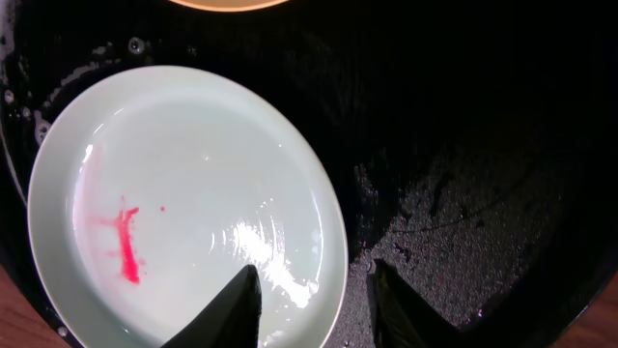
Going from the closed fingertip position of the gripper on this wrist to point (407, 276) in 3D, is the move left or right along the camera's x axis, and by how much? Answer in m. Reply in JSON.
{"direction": "right", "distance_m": 0.051}

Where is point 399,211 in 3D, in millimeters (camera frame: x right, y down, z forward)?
(46, 19, 153)

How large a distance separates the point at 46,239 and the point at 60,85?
9.1 cm

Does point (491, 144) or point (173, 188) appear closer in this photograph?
point (491, 144)

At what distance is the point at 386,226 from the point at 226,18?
0.430ft

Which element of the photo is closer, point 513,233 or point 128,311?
point 513,233

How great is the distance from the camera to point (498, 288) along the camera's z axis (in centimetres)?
14.9

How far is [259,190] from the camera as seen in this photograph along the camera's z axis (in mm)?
164

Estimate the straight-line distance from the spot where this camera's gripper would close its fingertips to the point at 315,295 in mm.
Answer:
75

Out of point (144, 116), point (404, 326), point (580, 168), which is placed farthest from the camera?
point (144, 116)

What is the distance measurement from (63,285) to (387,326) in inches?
7.99

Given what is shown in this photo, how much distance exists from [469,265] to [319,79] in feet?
0.378

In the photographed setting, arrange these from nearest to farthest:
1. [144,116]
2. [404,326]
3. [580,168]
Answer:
[404,326] → [580,168] → [144,116]

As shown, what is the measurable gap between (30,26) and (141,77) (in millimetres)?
87

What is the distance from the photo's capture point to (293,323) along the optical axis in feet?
0.560

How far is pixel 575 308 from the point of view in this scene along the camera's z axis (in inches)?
5.58

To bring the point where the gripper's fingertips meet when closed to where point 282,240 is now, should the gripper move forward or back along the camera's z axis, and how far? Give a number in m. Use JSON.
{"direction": "forward", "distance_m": 0.071}

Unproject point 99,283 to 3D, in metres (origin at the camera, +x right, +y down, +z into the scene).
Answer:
(-0.130, 0.070, 0.195)

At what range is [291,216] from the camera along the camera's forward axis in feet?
0.532

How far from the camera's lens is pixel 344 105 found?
151mm

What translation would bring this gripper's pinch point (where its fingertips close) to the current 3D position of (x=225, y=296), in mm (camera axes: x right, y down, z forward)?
(-19, -6, -22)

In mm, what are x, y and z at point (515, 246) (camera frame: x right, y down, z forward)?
(97, 35, 145)

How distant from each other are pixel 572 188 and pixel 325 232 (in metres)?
0.112

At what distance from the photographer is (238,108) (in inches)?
6.11

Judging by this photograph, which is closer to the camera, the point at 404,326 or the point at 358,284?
the point at 404,326

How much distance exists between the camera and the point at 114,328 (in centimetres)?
19.7

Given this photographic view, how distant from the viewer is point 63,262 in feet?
0.620
